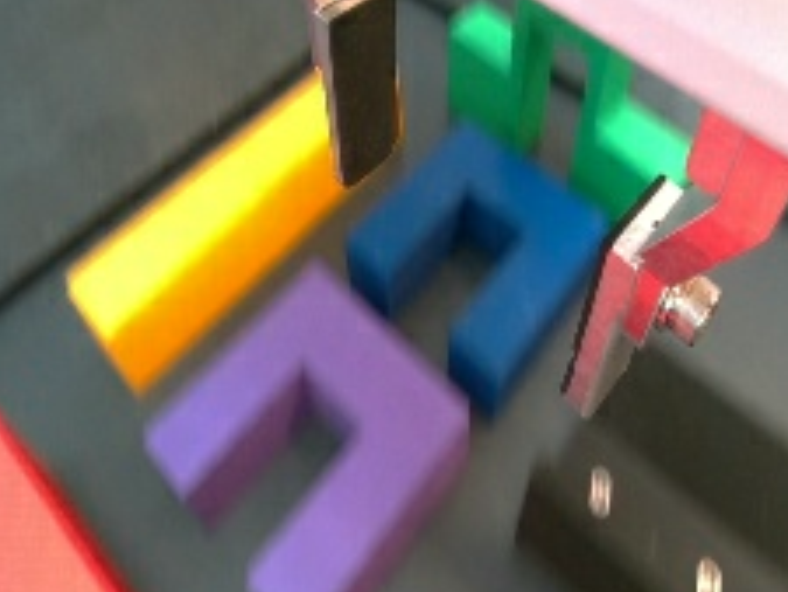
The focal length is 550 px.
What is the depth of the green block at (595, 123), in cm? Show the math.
Physical span ≈ 15.7 cm
Edges: (453, 27), (682, 182)
Span in the image = √((682 - 453)² + (182 - 27)²) = 277 px
Depth = focal length · physical span / span in the image = 550 · 15.7 / 277 = 31.2 cm
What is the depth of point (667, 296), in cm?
11.4
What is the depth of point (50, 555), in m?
0.18
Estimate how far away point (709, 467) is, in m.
0.24
